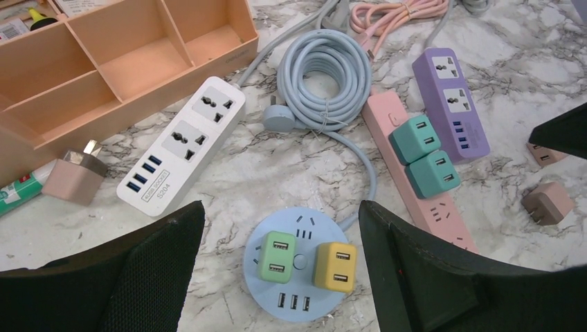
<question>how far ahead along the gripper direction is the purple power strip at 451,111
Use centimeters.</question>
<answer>21.8 cm along the approach axis.</answer>
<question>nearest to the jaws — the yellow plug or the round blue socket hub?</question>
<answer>closer: the yellow plug</answer>
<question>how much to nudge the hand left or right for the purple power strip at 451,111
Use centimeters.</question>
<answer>Maybe 20.8 cm to the right.</answer>
